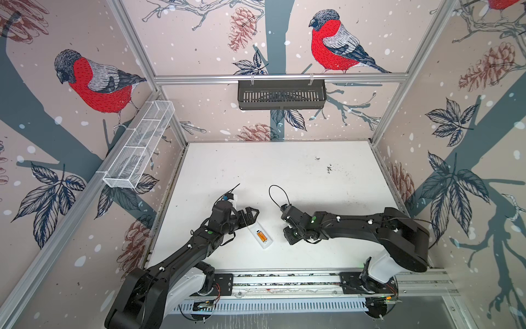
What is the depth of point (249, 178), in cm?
107.4
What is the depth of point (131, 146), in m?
0.78
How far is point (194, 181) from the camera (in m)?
1.08
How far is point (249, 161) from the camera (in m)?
1.15
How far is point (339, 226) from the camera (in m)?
0.56
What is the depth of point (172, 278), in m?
0.47
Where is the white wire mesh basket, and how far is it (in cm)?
(126, 169), 72.4 cm
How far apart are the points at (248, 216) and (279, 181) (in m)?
0.34
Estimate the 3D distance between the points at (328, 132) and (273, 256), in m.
0.79
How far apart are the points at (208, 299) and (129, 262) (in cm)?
36.2
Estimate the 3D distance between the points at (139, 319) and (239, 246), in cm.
48.4
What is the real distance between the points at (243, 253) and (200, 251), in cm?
30.9
